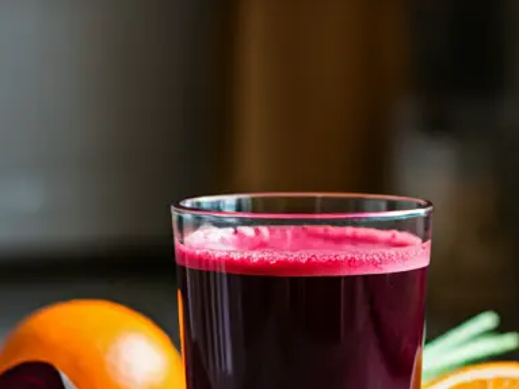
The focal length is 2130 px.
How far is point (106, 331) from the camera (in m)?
0.855
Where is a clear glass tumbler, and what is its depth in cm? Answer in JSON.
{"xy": [304, 373], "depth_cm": 67.7}
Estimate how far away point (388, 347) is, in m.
0.687
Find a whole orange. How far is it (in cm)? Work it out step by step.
Position in the image: (99, 354)
Opposite edges: (11, 331), (184, 378)
Size in the image = √((184 - 11)² + (378 - 331)²) = 179 px
Actual size ≈ 7.2 cm
Depth = focal length × actual size / size in the image = 2130 × 7.2 / 179 = 85.7 cm
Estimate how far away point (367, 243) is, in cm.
68.0
